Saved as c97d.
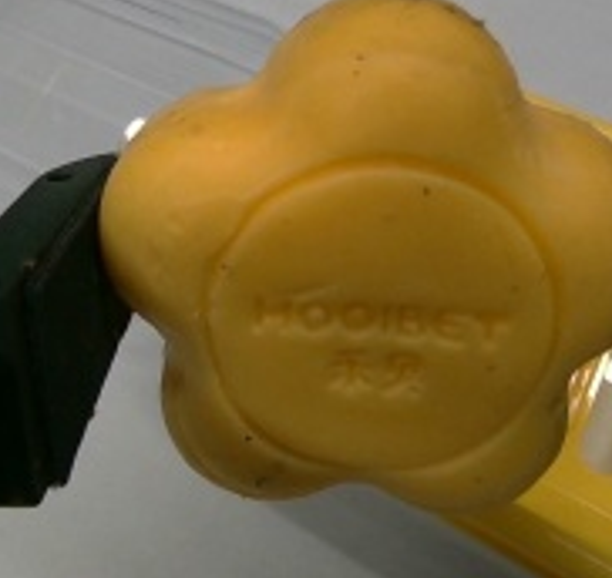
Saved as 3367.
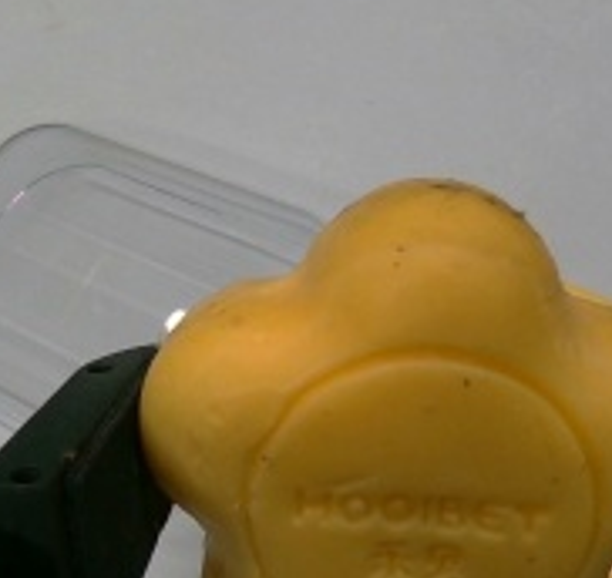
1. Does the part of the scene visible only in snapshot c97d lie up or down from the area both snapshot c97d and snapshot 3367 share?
Down
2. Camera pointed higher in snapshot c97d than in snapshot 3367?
No
